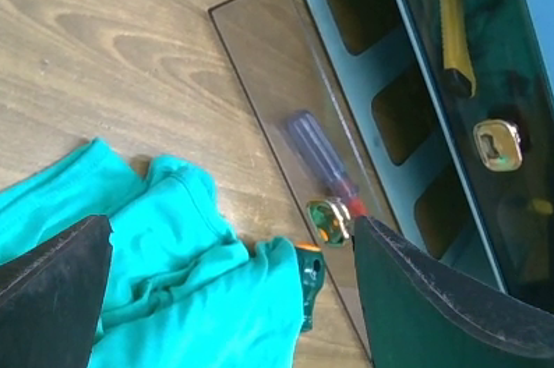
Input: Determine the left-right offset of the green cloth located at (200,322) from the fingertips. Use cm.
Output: About 2.1 centimeters left.
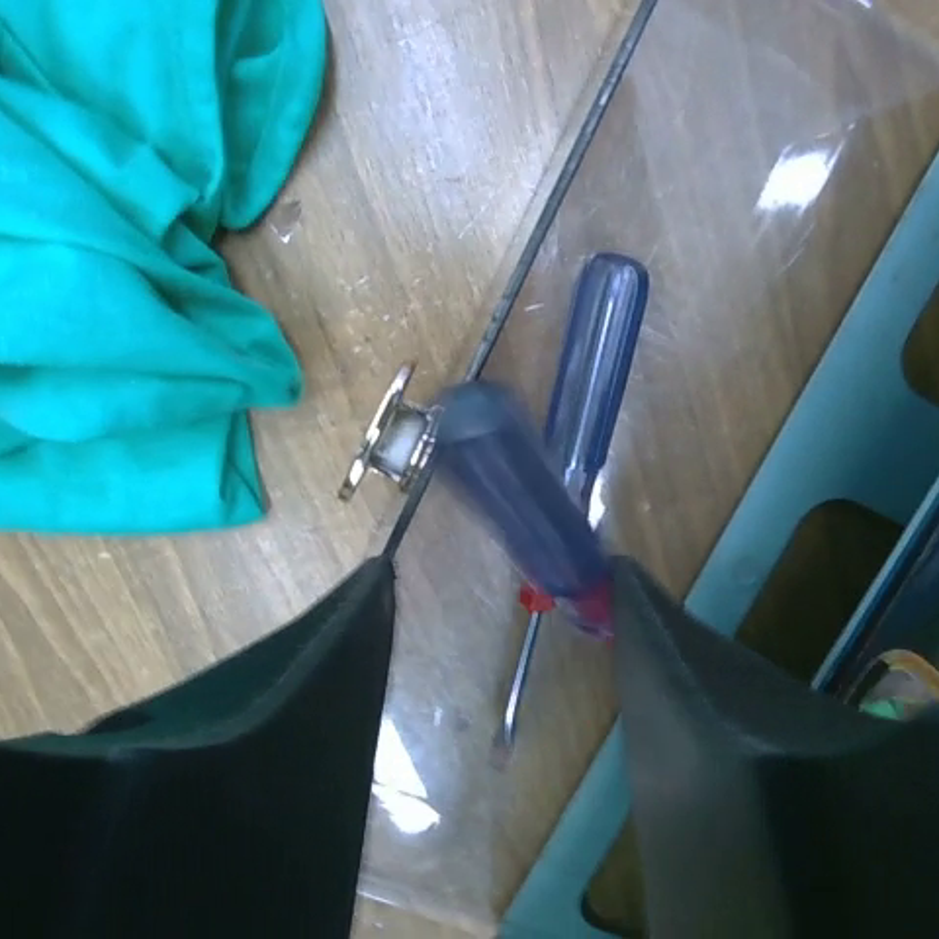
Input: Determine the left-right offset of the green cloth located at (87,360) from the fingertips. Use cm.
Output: About 8.8 centimeters left.
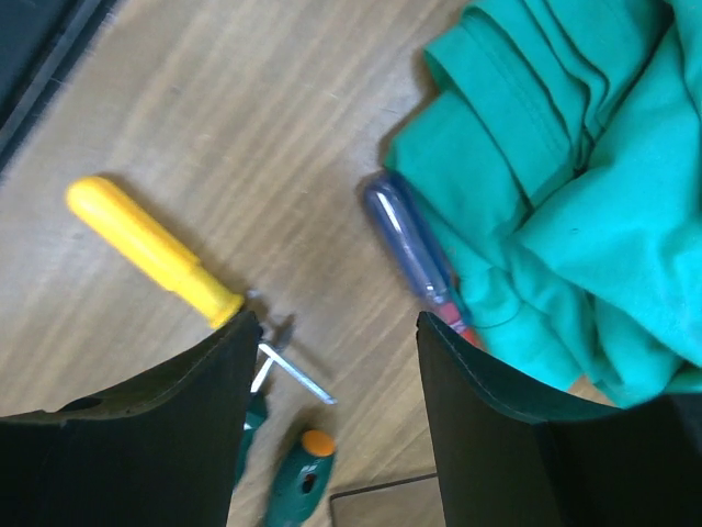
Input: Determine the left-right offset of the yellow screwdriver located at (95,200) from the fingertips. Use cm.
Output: About 9.4 centimeters left.
